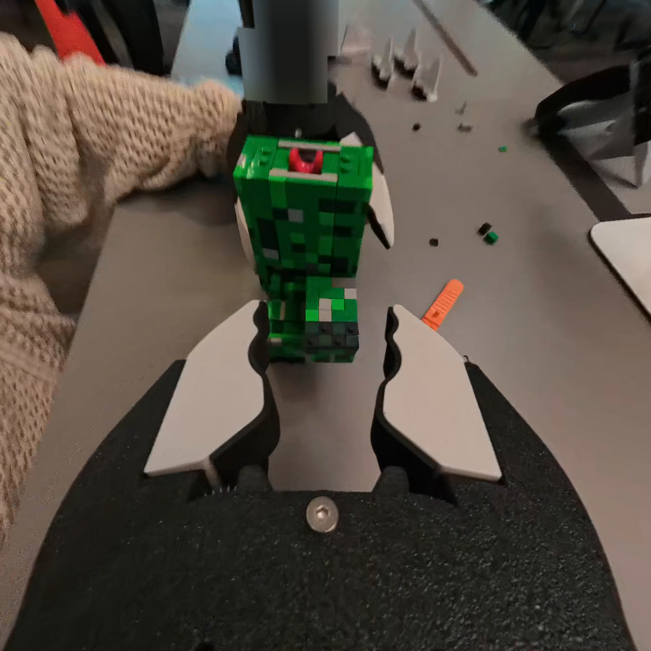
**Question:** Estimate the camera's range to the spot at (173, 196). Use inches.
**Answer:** 12.7 inches

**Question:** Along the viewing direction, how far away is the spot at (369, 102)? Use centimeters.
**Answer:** 48.7 centimeters

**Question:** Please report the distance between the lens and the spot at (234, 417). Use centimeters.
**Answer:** 7.1 centimeters

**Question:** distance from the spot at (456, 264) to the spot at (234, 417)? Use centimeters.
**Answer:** 29.0 centimeters

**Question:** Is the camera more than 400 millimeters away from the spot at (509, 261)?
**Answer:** no

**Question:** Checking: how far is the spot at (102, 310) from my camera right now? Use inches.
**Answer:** 9.9 inches

